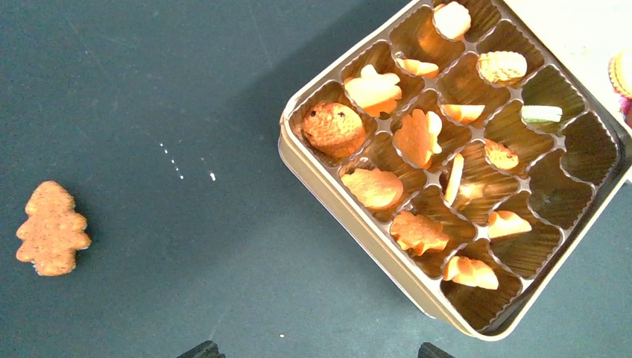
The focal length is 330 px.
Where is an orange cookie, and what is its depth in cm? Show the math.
Pixel: (51, 234)
Edges: (26, 214), (78, 249)
Apparent size = √((78 - 26)² + (249 - 214)²) = 63 px
True size ≈ 3.6 cm
Depth = focal length × true size / apparent size = 330 × 3.6 / 63 = 18.9 cm
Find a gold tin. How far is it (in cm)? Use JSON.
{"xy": [558, 189], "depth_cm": 22.5}
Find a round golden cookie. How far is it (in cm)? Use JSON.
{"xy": [332, 126], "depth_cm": 20.6}
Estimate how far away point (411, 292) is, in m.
0.210
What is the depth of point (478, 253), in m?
0.202
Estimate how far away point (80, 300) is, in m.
0.198
